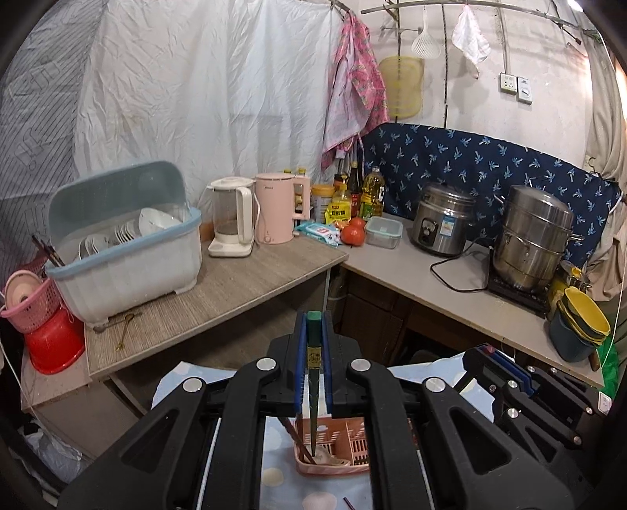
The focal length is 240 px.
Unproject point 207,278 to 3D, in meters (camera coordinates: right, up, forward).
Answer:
(-0.290, -0.065, 0.612)

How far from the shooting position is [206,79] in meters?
0.553

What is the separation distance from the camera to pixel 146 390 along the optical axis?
468 millimetres

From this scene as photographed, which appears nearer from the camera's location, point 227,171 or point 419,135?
point 227,171

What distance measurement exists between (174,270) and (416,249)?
0.863 meters

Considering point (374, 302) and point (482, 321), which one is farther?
point (374, 302)

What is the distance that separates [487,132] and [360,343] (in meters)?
1.203

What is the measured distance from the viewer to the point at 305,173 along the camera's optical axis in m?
1.050

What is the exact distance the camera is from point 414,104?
1035mm

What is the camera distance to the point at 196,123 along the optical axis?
61.0cm

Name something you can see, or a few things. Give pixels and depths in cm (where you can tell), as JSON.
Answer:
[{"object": "dish box", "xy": [125, 251], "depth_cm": 36.9}, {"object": "wooden table", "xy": [234, 283], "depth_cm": 60.7}, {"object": "counter", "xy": [418, 265], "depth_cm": 81.1}, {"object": "pink utensil basket", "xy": [333, 469]}, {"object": "dark green chopstick", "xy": [312, 377]}, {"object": "rice cooker", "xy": [443, 224], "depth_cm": 80.7}]

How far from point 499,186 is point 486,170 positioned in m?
0.093

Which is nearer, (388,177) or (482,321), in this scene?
(482,321)

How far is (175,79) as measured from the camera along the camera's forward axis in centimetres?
48.6

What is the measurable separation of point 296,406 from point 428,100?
139.5 cm

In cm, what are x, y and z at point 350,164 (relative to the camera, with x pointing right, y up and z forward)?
(18.1, 44.0, 111.7)

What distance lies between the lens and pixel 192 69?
1.650ft

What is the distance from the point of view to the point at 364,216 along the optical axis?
3.552ft
